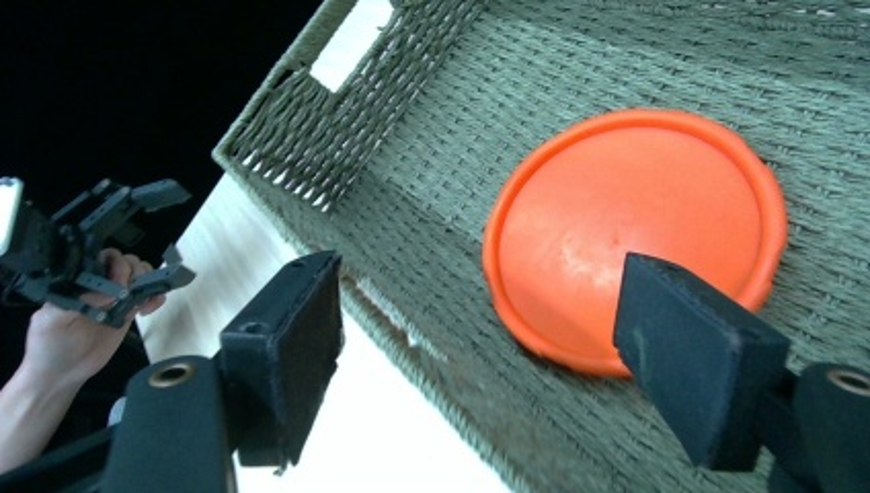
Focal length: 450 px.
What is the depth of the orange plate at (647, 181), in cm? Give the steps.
Real size ≈ 14.9 cm
Edges: (494, 305), (764, 166)
Size in the image = √((764 − 494)² + (305 − 166)²) = 304 px
Depth = focal length × real size / size in the image = 450 × 14.9 / 304 = 22.1 cm
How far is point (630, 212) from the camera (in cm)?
24.1
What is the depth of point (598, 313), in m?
0.231
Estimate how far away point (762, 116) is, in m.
0.235
